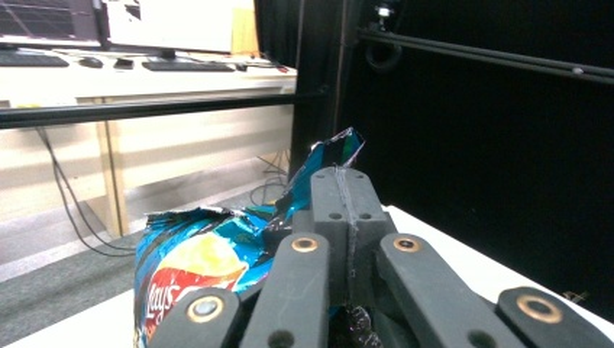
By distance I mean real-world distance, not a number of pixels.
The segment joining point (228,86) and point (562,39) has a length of 135 centimetres.
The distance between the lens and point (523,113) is 116 centimetres.
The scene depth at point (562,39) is 104 centimetres.
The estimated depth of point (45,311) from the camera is 110 centimetres.
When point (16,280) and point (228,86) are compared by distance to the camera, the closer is point (16,280).
